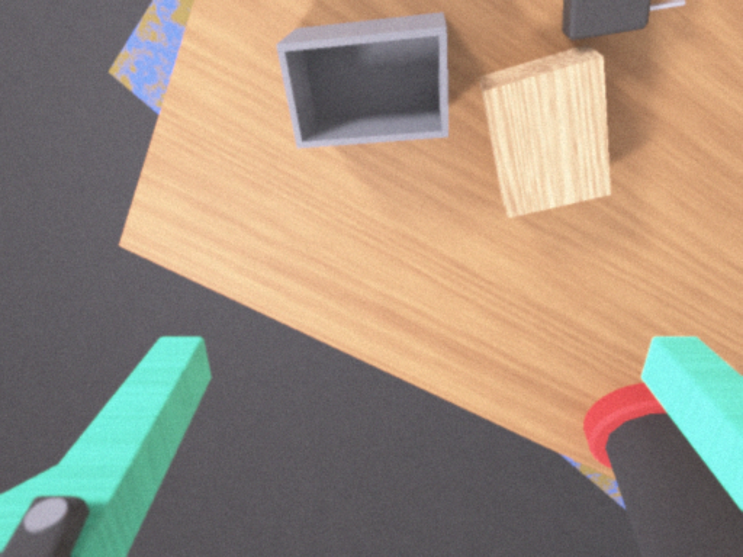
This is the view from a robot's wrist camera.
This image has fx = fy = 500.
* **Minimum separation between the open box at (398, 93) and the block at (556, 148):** 1.8 cm
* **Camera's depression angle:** 54 degrees
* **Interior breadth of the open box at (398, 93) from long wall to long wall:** 4.1 cm
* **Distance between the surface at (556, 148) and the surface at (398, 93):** 8.6 cm
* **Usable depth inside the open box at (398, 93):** 3.8 cm
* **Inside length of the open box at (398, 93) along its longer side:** 6.7 cm
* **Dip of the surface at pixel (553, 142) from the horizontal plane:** 0 degrees
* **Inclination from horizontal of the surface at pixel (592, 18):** 0 degrees
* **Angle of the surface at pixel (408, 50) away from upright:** 90 degrees
